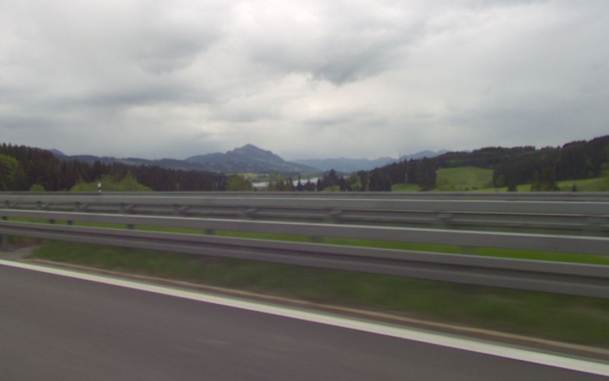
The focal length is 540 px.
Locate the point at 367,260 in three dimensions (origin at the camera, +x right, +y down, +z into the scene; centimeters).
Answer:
(75, 83, 683)

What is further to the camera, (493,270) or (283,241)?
(283,241)

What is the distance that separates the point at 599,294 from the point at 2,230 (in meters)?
11.6

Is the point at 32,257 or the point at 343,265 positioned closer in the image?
the point at 343,265

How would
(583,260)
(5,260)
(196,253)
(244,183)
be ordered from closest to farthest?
1. (583,260)
2. (196,253)
3. (5,260)
4. (244,183)

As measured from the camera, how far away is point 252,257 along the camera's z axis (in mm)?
7711

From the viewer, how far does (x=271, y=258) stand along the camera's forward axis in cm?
751

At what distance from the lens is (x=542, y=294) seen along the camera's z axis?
5954 mm

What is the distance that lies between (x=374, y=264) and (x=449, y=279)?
94 cm

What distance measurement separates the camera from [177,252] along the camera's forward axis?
27.9 feet

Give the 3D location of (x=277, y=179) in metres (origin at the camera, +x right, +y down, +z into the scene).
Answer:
(-1.87, -0.71, 36.15)

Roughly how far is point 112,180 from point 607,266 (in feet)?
145

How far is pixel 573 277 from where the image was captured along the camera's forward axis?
18.7ft

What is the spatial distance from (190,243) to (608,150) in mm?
23782

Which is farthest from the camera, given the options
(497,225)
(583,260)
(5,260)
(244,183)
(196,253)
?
(244,183)

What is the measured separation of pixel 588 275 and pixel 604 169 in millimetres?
24130

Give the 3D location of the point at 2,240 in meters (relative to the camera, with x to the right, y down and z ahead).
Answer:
(-7.46, 1.21, 12.53)

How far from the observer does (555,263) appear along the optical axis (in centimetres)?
673

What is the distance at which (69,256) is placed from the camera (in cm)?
997

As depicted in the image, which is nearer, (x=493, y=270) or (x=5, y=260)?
(x=493, y=270)

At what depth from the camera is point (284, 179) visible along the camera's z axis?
36019 millimetres

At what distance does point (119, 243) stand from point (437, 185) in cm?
2610

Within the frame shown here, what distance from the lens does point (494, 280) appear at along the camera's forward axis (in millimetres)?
6062
